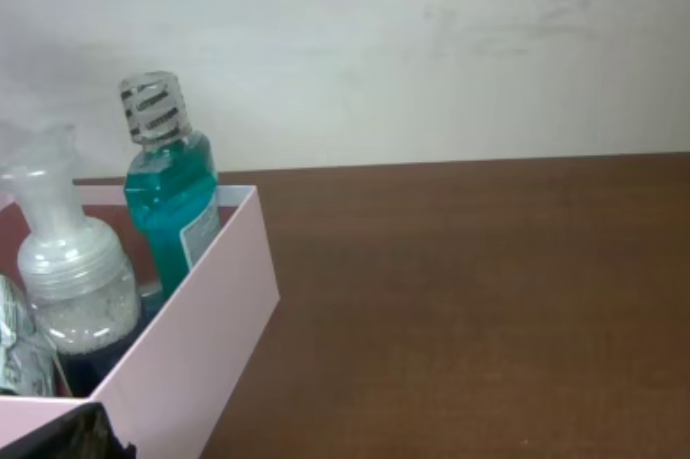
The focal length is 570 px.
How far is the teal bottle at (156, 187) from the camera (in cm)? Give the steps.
Physical span: about 5.4 cm
Edges: (124, 194), (215, 175)
Span in the image = sqrt((215 - 124)^2 + (194 - 175)^2) = 93 px
Depth = focal length * physical span / span in the image = 570 * 5.4 / 93 = 33.1 cm
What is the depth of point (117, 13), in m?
0.576
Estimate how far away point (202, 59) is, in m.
0.594
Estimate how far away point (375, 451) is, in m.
0.300
